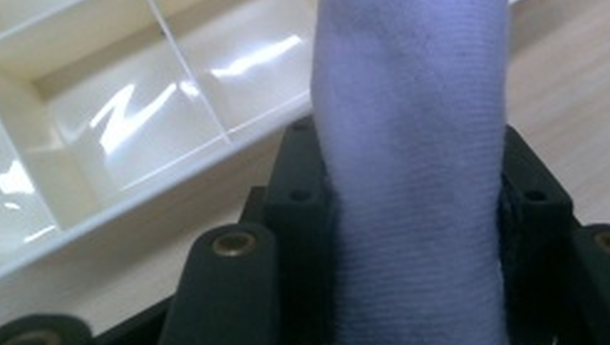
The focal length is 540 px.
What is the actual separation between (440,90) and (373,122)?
1.1cm

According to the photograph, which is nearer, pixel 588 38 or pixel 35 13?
pixel 35 13

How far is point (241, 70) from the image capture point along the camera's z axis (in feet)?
0.732

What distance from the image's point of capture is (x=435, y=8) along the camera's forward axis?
0.076 metres

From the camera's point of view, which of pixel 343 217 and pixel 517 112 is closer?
pixel 343 217

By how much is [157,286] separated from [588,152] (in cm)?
19.8

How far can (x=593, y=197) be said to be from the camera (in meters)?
0.241

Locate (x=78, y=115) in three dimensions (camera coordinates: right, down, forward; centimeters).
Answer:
(-8.8, -2.3, 21.6)

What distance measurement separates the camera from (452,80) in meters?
0.077

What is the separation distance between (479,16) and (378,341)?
0.167ft

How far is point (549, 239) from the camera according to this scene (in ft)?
0.250

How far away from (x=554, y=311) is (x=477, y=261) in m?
0.013

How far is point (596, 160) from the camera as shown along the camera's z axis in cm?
24.1

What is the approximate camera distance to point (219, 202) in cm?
22.4

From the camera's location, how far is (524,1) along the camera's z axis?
0.238 metres

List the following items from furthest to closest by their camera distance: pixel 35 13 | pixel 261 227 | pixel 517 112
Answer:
pixel 517 112 > pixel 35 13 > pixel 261 227

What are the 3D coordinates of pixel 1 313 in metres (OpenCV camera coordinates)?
(-0.113, 0.052, 0.215)

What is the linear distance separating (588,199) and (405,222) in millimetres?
198

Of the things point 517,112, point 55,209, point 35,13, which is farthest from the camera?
point 517,112

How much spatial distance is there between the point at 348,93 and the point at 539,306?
0.142 feet

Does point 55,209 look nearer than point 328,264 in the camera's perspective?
No

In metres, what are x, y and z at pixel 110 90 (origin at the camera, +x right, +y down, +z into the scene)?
(-0.077, -0.033, 0.217)

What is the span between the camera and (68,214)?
0.606ft
